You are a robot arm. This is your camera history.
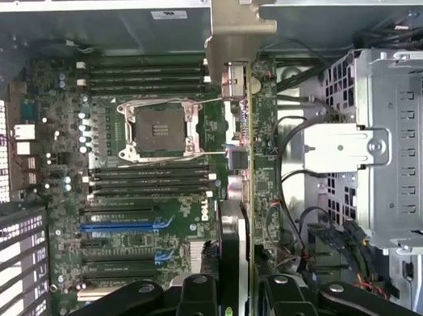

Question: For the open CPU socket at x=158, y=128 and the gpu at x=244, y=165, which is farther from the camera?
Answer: Given the open CPU socket at x=158, y=128 and the gpu at x=244, y=165, the farther one from the lens is the open CPU socket.

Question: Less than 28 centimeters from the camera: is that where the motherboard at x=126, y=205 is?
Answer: No.

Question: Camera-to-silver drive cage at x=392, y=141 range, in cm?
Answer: Measured from the camera, the silver drive cage at x=392, y=141 is 30.9 centimeters away.

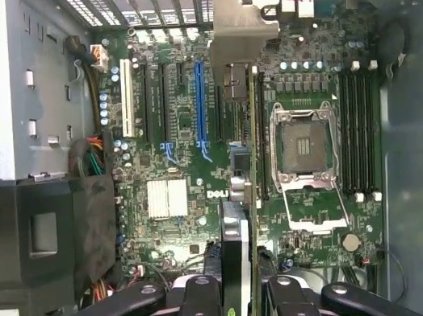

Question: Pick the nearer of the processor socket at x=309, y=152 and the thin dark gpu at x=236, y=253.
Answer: Looking at the processor socket at x=309, y=152 and the thin dark gpu at x=236, y=253, what sits nearer the lens is the thin dark gpu.

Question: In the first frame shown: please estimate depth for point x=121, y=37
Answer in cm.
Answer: The distance from the camera to point x=121, y=37 is 32.7 centimeters.

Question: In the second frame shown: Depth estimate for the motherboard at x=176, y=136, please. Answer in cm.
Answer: The motherboard at x=176, y=136 is at a depth of 36.6 centimeters.

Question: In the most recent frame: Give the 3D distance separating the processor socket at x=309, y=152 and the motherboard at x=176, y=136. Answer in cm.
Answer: The processor socket at x=309, y=152 and the motherboard at x=176, y=136 are 15.3 centimeters apart.

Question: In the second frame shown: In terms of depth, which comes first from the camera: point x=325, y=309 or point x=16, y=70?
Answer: Looking at point x=325, y=309 and point x=16, y=70, the camera sits closer to point x=325, y=309.

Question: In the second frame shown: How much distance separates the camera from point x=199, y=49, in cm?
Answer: Point x=199, y=49 appears at a camera distance of 36.4 centimeters.

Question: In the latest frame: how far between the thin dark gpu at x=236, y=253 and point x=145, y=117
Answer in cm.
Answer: The direct distance between the thin dark gpu at x=236, y=253 and point x=145, y=117 works out to 25.8 centimeters.

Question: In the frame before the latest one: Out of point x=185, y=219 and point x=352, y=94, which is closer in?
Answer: Depth-wise, of point x=185, y=219 and point x=352, y=94, the nearer is point x=352, y=94.

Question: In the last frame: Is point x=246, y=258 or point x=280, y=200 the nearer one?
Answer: Out of point x=246, y=258 and point x=280, y=200, closest to the camera is point x=246, y=258.

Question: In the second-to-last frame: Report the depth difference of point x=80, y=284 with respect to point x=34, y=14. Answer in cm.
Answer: Taking point x=34, y=14 as the reference, point x=80, y=284 is farther away by 13.6 centimeters.

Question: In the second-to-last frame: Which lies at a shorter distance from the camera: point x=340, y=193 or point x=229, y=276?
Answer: Between point x=340, y=193 and point x=229, y=276, the one closer to the camera is point x=229, y=276.

